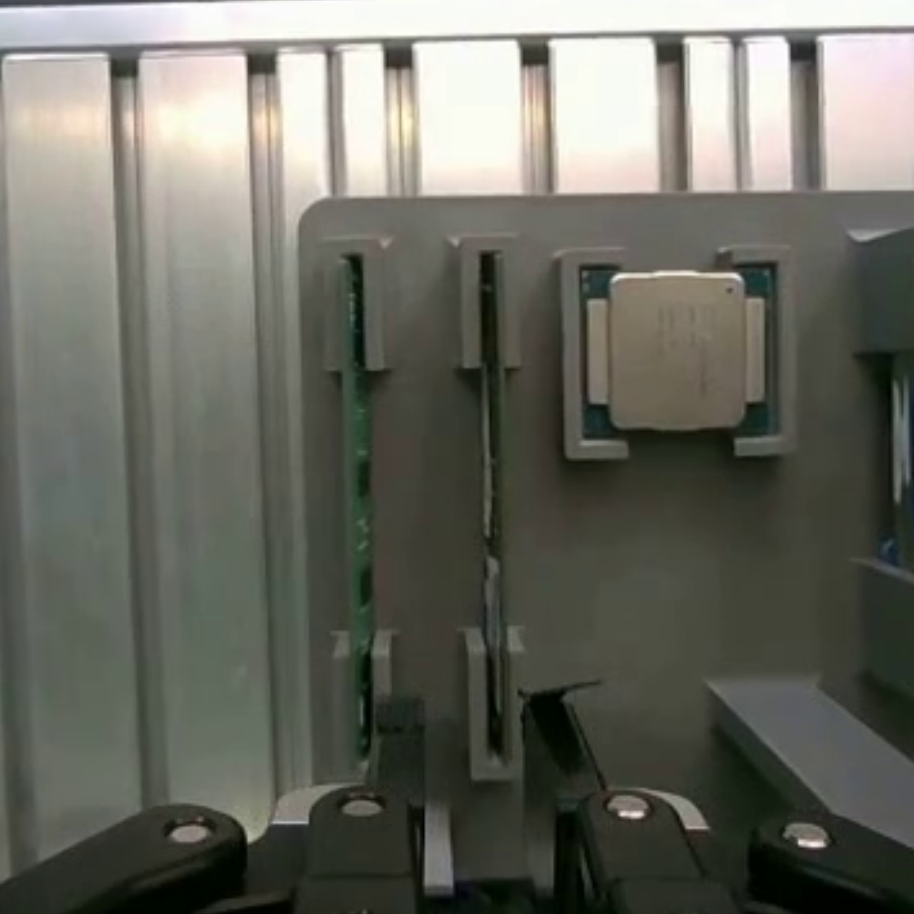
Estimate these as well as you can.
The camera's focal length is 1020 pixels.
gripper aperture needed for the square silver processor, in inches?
1.5 in
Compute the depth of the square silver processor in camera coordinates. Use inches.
10.9 in
